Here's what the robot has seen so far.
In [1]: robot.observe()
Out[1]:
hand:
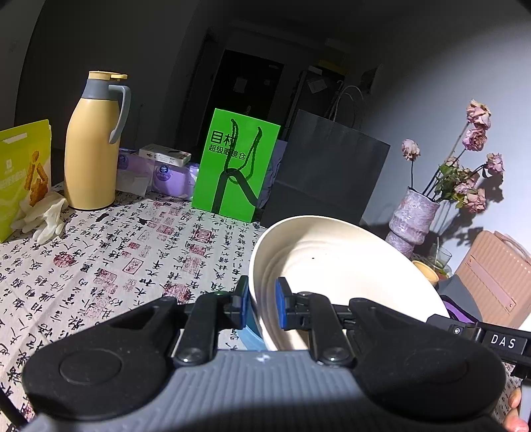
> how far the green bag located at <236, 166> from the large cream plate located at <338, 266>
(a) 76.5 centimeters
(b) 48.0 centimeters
b
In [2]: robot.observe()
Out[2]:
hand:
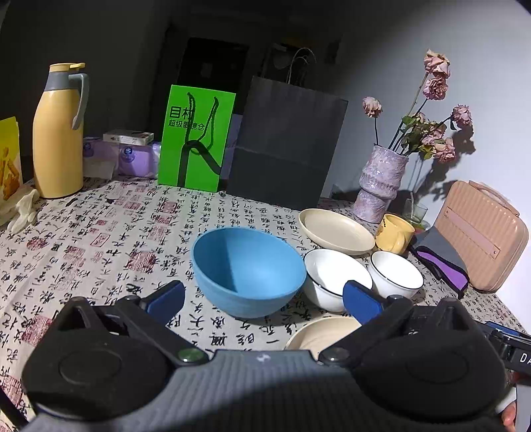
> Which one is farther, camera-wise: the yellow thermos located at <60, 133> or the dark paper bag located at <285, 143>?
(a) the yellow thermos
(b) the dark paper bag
b
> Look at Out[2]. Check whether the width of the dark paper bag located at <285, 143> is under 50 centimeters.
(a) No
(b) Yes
b
